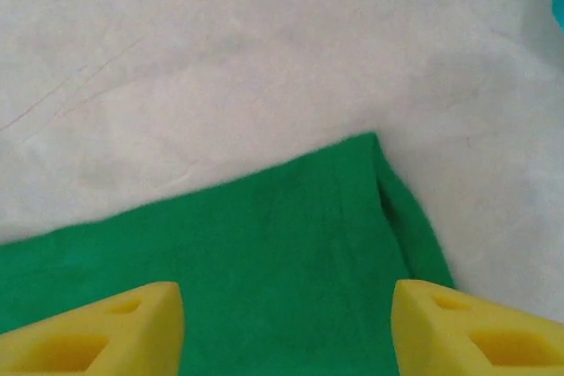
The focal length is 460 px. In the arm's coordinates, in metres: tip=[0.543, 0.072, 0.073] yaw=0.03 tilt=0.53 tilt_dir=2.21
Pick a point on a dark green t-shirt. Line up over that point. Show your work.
Dark green t-shirt: at (262, 259)
Spot straight below the gripper: (337, 240)
Error right in the image ≈ -0.026 m
Error up in the image ≈ -0.008 m
Image right, in the arm's axes = (cos(yaw), sin(yaw)) = (cos(0.03), sin(0.03)) = (1.000, 0.030)
Image up, in the arm's axes = (-sin(yaw), cos(yaw)) = (-0.030, 1.000)
Move = error right × image right + error up × image up = -0.026 × (1.000, 0.030) + (-0.008) × (-0.030, 1.000) = (-0.026, -0.009) m
Goal = tip + move = (0.543, 0.072) + (-0.026, -0.009) = (0.517, 0.063) m
Distance to move = √((-0.026)² + (-0.009)²) = 0.028 m
Lined up before moving (within 0.02 m)? 0.028 ≥ 0.02, so no
